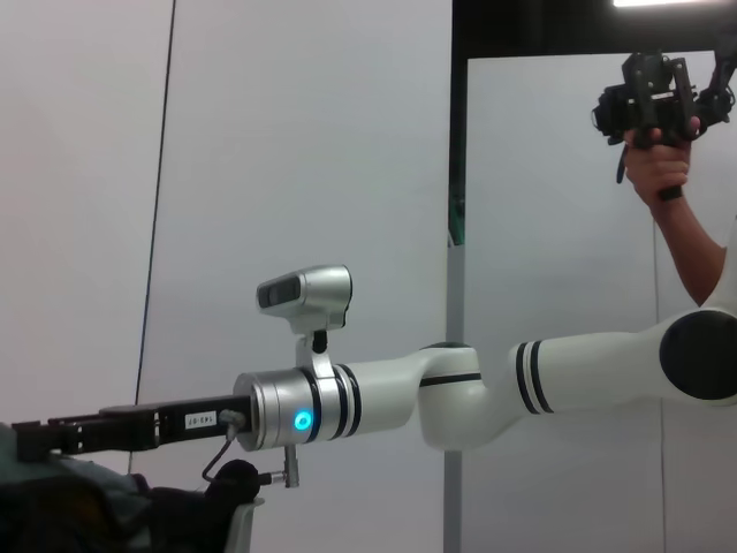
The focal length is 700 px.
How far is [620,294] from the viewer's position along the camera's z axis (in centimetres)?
150.6

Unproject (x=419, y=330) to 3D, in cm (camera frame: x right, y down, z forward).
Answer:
(7.8, 6.7, 93.5)

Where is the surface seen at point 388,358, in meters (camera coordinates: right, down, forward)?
(0.037, 0.106, 0.935)

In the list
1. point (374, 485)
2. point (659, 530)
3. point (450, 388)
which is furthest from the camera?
point (659, 530)

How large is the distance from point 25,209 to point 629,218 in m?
1.239

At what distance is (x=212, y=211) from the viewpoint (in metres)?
0.970

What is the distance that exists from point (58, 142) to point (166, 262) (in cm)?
24.1

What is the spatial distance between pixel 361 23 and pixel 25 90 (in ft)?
1.554

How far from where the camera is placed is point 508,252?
5.088ft

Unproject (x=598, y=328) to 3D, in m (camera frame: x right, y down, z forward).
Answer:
(0.502, 0.104, 1.493)

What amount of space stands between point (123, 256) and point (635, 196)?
1.116 meters

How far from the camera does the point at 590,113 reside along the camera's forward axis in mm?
1599

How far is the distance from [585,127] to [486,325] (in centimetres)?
50.6

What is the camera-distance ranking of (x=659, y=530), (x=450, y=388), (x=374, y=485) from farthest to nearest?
(x=659, y=530) → (x=374, y=485) → (x=450, y=388)

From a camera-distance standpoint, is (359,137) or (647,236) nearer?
(359,137)

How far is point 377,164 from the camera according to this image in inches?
38.09

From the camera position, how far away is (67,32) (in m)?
0.768

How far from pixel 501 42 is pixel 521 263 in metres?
2.386

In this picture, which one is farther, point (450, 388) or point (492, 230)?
point (492, 230)

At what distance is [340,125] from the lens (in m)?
0.977

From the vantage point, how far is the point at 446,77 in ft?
3.209

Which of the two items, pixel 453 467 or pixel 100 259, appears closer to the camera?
pixel 100 259

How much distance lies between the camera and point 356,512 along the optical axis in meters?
0.904
